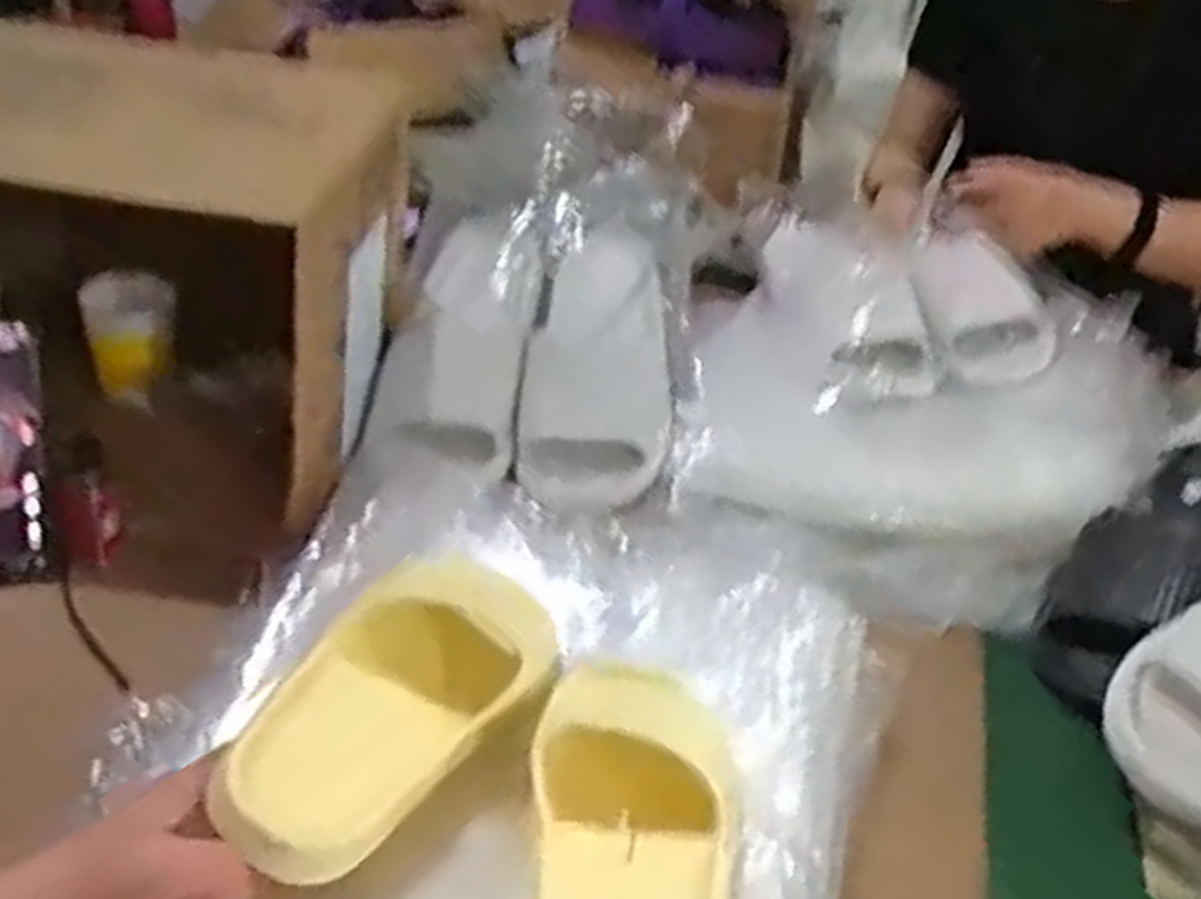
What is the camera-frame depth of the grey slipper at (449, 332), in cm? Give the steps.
Opposite edges: (506, 215), (480, 479)
Real span parallel to the image plane ≈ 19.1 cm
Span in pixels = √((506 - 480)² + (479 - 215)²) = 265 px
Focal length ≈ 1280 px
Depth = focal length × real span / span in pixels = 1280 × 19.1 / 265 = 92.3 cm
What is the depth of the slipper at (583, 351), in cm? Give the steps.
Opposite edges: (597, 227), (596, 510)
Real span parallel to the image plane ≈ 21.0 cm
Span in pixels = √((597 - 596)² + (510 - 227)²) = 283 px
Depth = focal length × real span / span in pixels = 1280 × 21.0 / 283 = 95.0 cm
